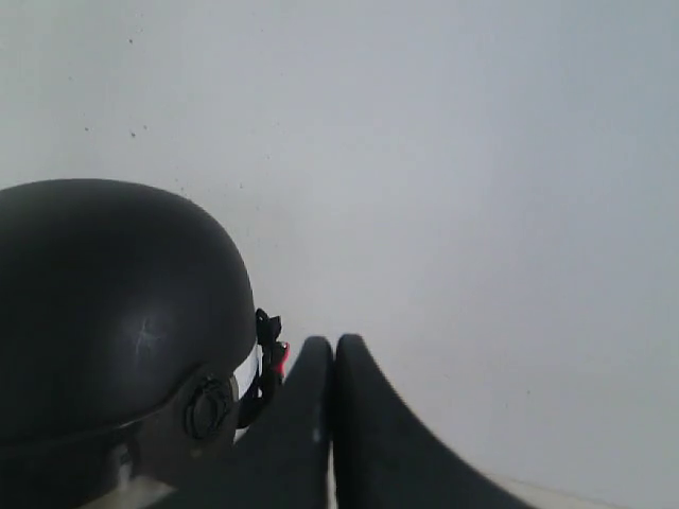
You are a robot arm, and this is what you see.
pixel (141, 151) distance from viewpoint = 0.78 m
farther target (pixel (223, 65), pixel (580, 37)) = pixel (223, 65)
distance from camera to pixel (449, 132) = 0.62 m
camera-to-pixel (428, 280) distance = 0.68 m
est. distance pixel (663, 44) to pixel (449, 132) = 0.22 m
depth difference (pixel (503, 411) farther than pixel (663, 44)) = 0.18 m
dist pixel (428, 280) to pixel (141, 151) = 0.46 m
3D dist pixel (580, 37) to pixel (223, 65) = 0.43 m
